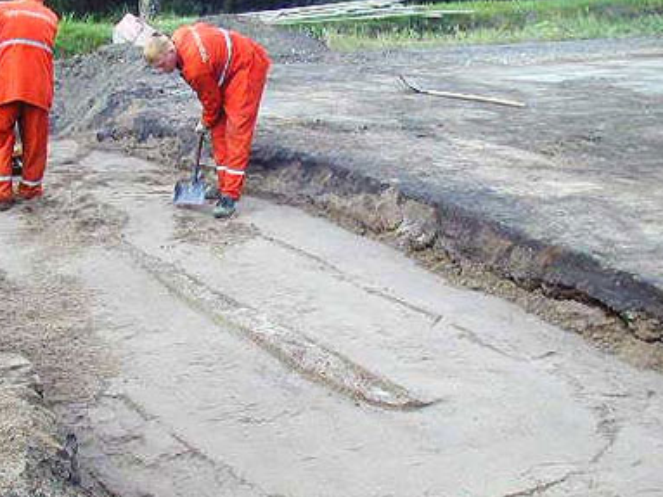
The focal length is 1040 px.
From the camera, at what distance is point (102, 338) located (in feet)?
16.9

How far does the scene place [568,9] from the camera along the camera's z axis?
79.0 feet

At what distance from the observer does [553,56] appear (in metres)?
15.3

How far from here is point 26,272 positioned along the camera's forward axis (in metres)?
6.17

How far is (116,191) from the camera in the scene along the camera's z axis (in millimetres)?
7956

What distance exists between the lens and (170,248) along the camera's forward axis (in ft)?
21.5

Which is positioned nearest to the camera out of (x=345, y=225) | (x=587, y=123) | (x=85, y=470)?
(x=85, y=470)

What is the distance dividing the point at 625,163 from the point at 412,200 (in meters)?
1.81

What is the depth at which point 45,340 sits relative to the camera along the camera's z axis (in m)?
5.12

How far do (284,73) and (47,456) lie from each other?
963 centimetres

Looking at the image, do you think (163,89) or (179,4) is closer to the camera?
(163,89)

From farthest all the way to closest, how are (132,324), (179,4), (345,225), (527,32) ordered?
(179,4) → (527,32) → (345,225) → (132,324)

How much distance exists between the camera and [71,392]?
4.56m

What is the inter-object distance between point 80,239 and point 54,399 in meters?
2.44

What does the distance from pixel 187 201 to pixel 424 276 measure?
215 cm

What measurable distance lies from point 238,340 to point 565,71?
9137 mm

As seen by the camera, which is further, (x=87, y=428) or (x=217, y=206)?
(x=217, y=206)

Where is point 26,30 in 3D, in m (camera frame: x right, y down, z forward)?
(-2.17, -1.56, 7.29)

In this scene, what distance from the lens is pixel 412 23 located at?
21403 mm

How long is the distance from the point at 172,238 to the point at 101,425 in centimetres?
262

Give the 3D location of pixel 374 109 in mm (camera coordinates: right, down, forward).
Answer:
(405, -1304, 9791)

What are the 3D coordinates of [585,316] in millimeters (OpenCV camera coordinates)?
(1263, 336, 5221)

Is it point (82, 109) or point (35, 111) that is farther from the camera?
point (82, 109)
